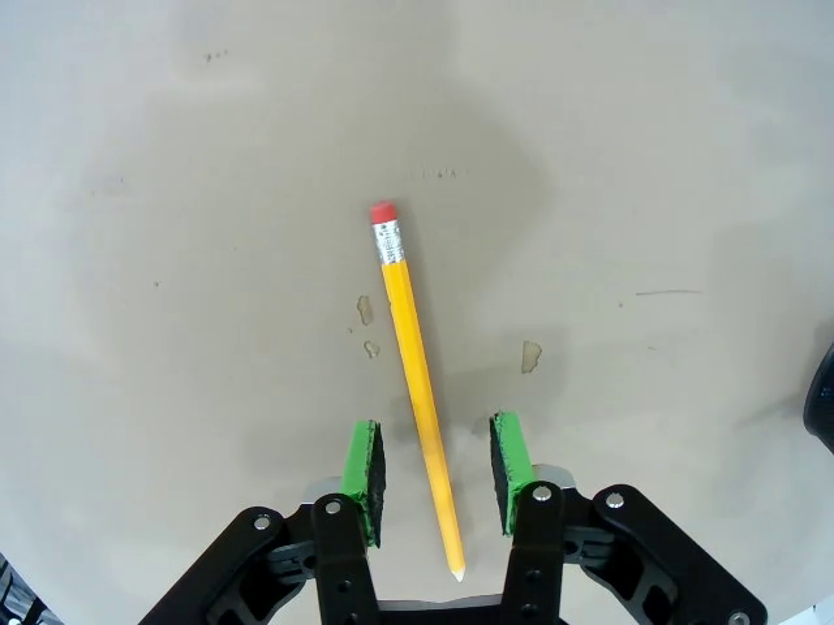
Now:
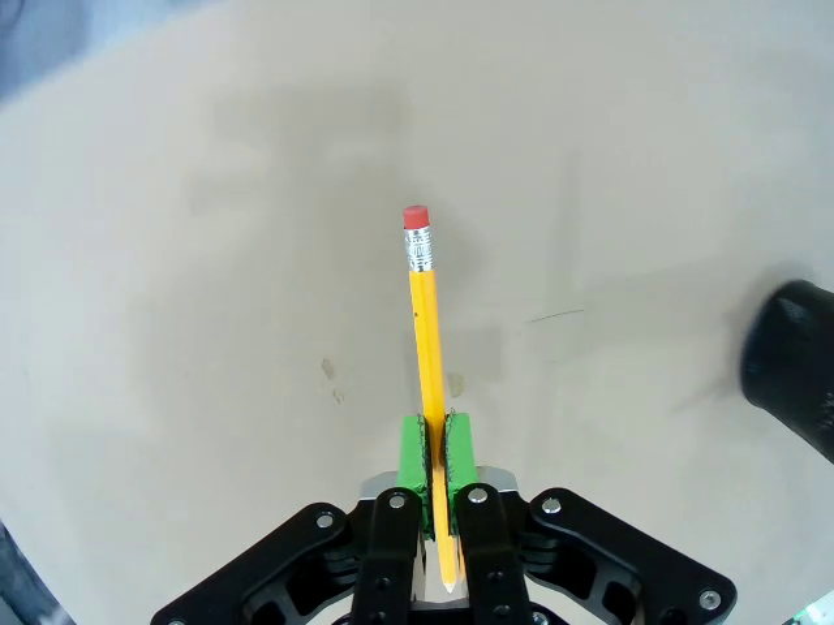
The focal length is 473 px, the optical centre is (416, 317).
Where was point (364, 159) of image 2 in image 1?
[480, 28]
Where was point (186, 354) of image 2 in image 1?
[165, 261]
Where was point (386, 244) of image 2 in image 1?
[486, 151]
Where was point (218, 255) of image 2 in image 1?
[235, 124]
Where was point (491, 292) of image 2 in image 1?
[603, 246]
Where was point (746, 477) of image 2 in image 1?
[773, 502]
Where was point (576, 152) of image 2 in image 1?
[733, 102]
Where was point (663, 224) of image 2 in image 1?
[793, 214]
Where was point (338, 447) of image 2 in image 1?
[354, 413]
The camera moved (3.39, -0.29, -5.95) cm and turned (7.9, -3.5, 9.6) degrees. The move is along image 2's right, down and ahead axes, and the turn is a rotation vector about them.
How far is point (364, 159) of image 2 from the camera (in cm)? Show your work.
Match in image 1: (480, 28)
Lens distortion: too large to triangulate
Depth ≈ 18.3 cm
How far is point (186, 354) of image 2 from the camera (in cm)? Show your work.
Match in image 1: (165, 261)
Lens distortion: too large to triangulate
Depth ≈ 20.7 cm
